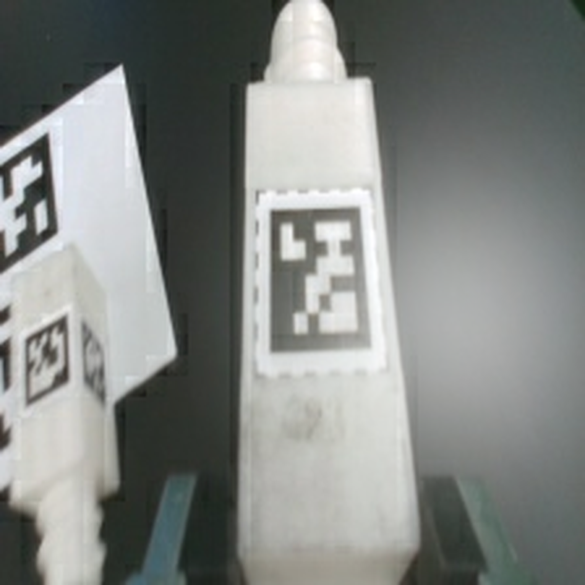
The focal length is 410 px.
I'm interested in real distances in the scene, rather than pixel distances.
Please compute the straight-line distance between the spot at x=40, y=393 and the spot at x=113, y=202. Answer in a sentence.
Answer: The actual distance between the spot at x=40, y=393 and the spot at x=113, y=202 is close to 8.1 centimeters.
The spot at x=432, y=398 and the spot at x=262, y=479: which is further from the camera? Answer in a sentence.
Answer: Looking at the spot at x=432, y=398 and the spot at x=262, y=479, the one further back is the spot at x=432, y=398.
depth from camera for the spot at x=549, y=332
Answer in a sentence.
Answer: Seen from the camera, the spot at x=549, y=332 lies at a depth of 18.8 centimeters.
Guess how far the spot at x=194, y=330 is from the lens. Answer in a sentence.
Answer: The range from the camera to the spot at x=194, y=330 is 20.8 centimeters.
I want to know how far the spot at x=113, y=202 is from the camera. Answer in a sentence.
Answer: The camera is separated from the spot at x=113, y=202 by 23.6 centimeters.
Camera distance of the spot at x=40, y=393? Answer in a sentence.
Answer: The distance between the lens and the spot at x=40, y=393 is 17.4 centimeters.
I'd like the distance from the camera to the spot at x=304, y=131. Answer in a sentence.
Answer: From the viewpoint of this photo, the spot at x=304, y=131 is 9.5 centimeters away.
